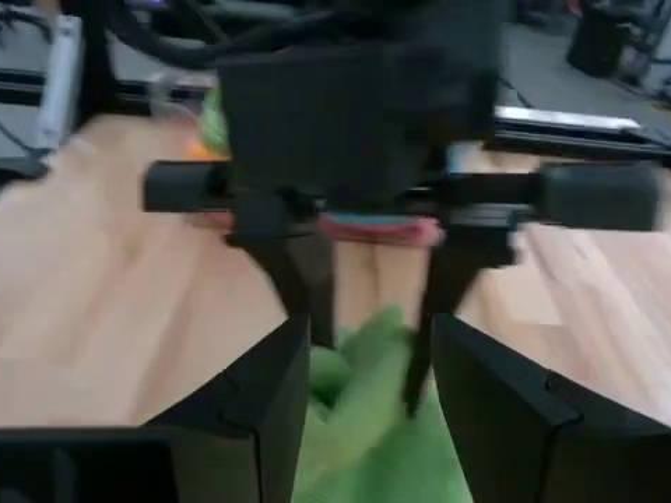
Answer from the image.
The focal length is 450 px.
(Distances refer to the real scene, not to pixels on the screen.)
Say how far the spot at pixel (x=482, y=194) is from the spot at pixel (x=311, y=78).
0.084 m
Is the spot at pixel (x=543, y=306) nearer to the camera than the spot at pixel (x=435, y=289), or the other way round?
the spot at pixel (x=435, y=289)
Give the depth of the spot at pixel (x=311, y=78) relative to the camera.
0.106 m
the depth at the spot at pixel (x=501, y=404)?
0.073 m
So how far away from us is the spot at pixel (x=482, y=194) in this picture?
0.163 m
Distance, the spot at pixel (x=501, y=404) to the spot at pixel (x=242, y=130)?
0.087 m
